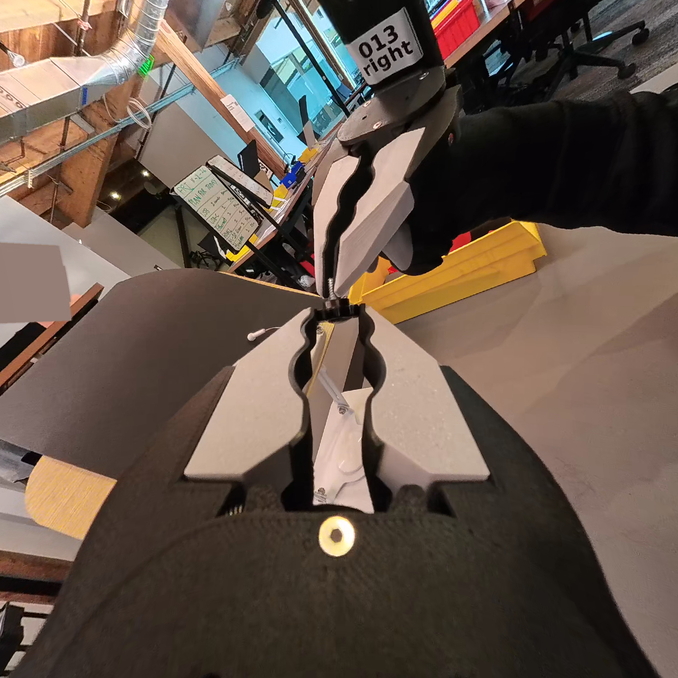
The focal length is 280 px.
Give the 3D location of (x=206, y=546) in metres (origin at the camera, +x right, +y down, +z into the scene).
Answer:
(-0.022, 0.035, 0.048)

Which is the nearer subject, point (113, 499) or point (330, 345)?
point (113, 499)

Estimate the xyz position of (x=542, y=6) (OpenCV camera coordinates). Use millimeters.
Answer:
(1069, -1750, 1496)

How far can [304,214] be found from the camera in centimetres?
326.4

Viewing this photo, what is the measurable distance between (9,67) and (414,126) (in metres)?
5.237

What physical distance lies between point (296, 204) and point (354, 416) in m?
2.650

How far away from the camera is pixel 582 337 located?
0.319 m

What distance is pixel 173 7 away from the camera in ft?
10.948

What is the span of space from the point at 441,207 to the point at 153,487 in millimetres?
217

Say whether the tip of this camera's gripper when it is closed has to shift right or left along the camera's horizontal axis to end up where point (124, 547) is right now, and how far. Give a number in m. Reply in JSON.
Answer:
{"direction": "left", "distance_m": 0.039}

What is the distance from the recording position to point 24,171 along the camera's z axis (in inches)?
131.95

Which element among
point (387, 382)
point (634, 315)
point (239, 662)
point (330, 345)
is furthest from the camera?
point (330, 345)

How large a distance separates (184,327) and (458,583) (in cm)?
41.4

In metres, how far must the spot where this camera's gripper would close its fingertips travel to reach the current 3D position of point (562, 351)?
0.308

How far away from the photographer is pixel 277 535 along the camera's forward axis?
0.161 ft

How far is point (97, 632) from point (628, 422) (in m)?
0.363

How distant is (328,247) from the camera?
0.150 meters

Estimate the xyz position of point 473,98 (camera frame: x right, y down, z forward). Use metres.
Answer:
(0.861, -1.536, 1.819)

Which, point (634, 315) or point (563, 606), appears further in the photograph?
point (634, 315)

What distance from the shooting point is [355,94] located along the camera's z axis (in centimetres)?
412.5

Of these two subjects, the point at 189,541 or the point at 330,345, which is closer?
the point at 189,541

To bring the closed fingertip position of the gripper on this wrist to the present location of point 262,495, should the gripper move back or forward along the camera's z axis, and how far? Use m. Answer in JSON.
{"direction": "back", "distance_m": 0.094}

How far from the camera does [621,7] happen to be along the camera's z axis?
2.046 meters

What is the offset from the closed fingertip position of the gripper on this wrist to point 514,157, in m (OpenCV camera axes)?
(0.123, -0.112, 0.048)

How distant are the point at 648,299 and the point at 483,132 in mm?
265

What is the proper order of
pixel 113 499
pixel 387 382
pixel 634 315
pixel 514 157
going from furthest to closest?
pixel 634 315, pixel 514 157, pixel 387 382, pixel 113 499

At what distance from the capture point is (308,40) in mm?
4833
